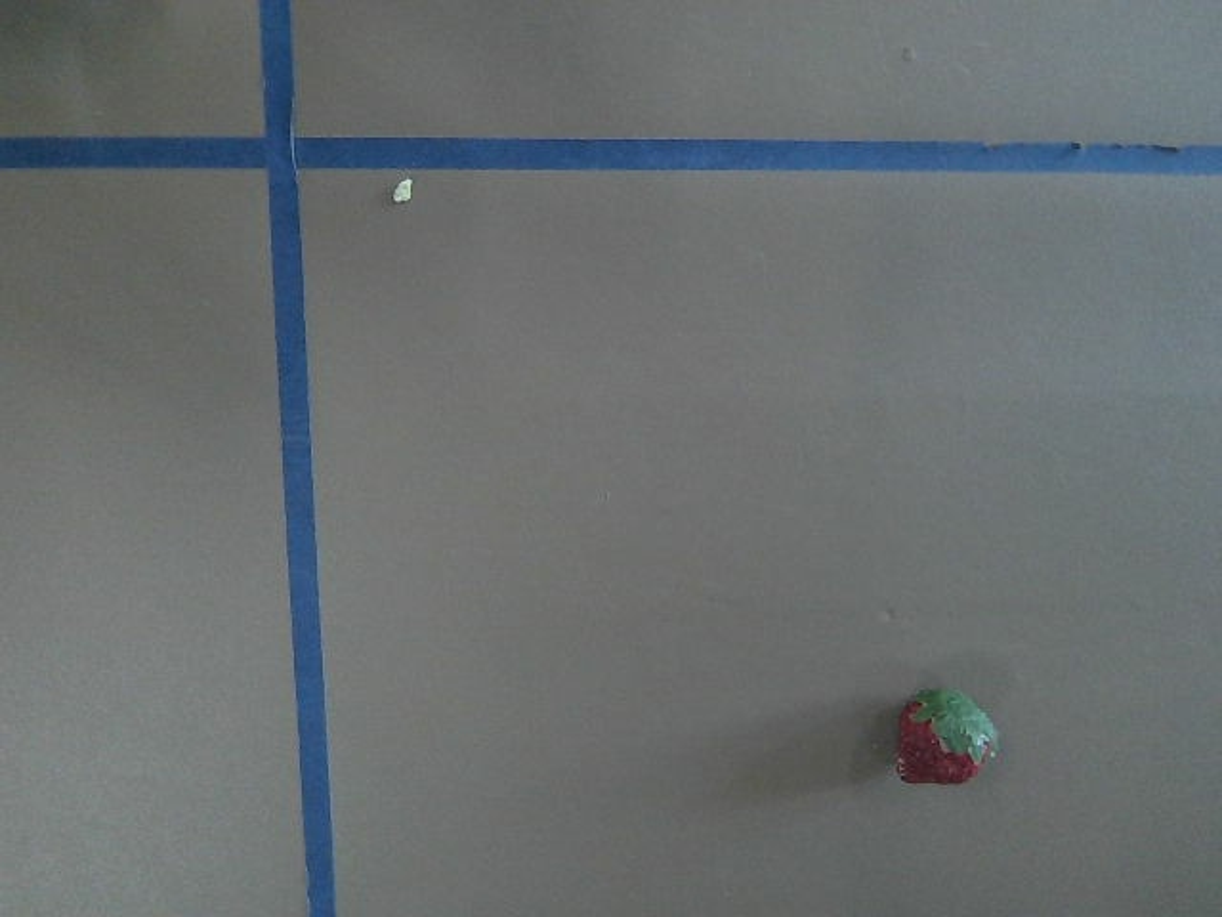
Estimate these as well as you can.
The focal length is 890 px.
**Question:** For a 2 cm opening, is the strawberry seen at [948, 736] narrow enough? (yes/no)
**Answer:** no

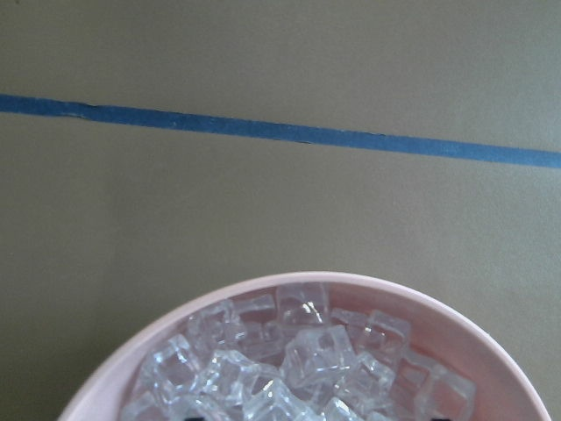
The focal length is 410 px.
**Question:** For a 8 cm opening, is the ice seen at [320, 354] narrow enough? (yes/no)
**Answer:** yes

